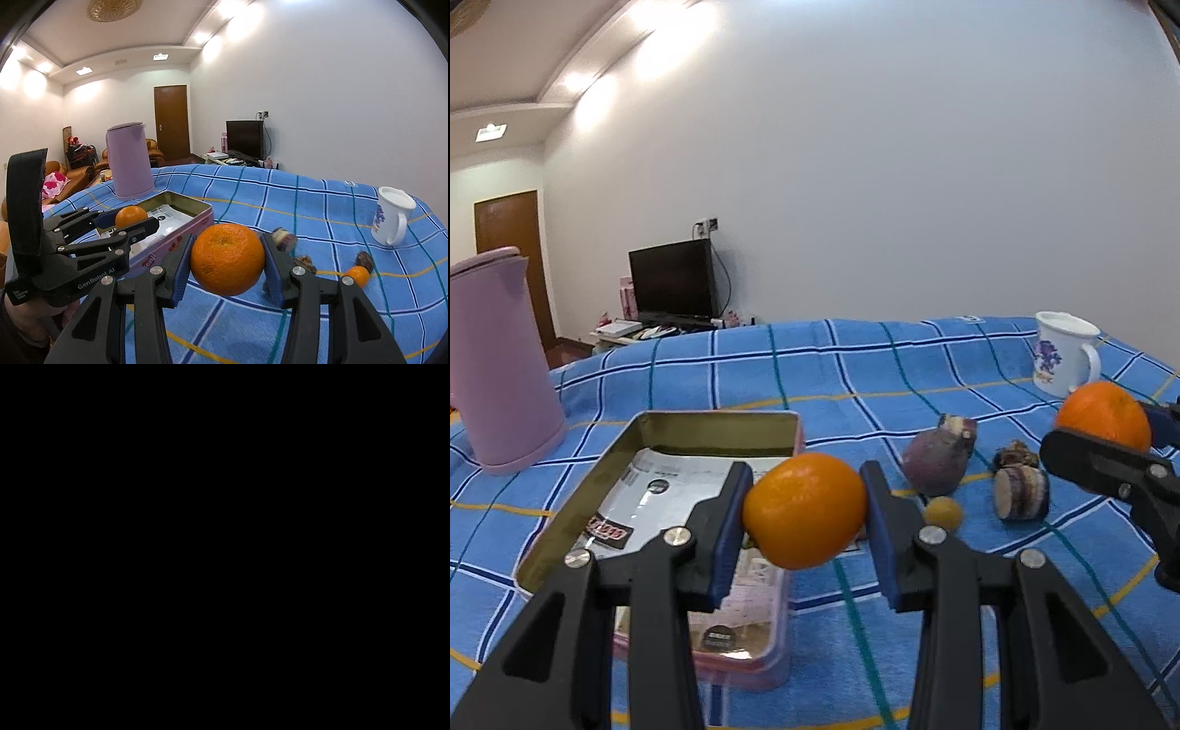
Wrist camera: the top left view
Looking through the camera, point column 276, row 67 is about 139.7 cm away.
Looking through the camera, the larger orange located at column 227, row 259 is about 8.4 cm away.
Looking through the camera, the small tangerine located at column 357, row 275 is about 15.8 cm away.
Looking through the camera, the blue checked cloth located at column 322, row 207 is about 35.9 cm away.
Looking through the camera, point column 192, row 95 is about 373.9 cm away.
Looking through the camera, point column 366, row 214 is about 30.8 cm away.
